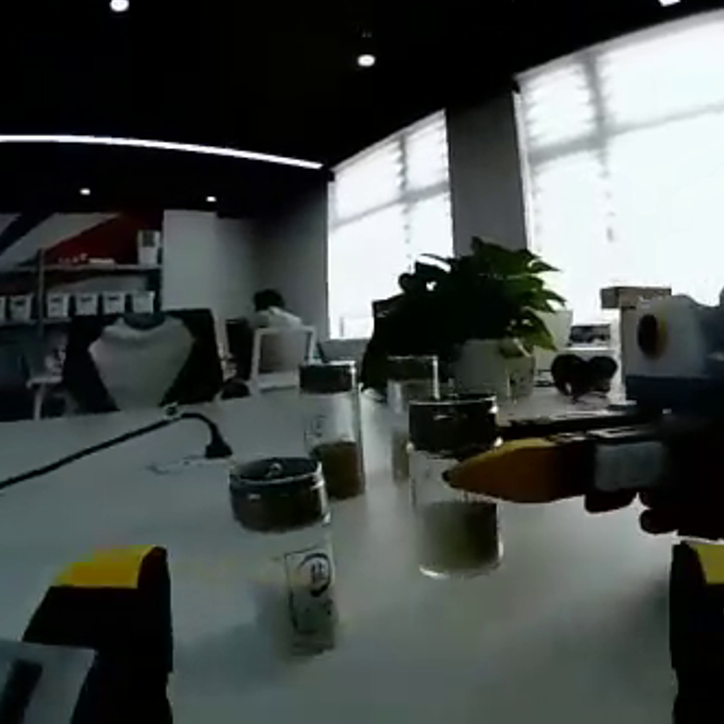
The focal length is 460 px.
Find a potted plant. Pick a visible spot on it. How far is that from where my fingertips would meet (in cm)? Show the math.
Where the fingertips would meet: pixel (416, 528), depth ≈ 12.4 cm
Potted plant: pixel (473, 298), depth ≈ 103.0 cm
Ahead = object depth − fingertip depth = 103.0 − 12.4 = 90.6 cm
Right of the fingertips ≈ 11.2 cm
Down from the fingertips ≈ -16.7 cm
Straight-line distance = √(ahead² + right² + down²) = √(90.6² + 11.2² + (-16.7)²) = 92.8 cm
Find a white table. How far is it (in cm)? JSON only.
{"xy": [431, 701], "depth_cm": 14.4}
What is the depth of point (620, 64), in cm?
219.0
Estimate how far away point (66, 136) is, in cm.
246.3
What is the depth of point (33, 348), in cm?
330.3
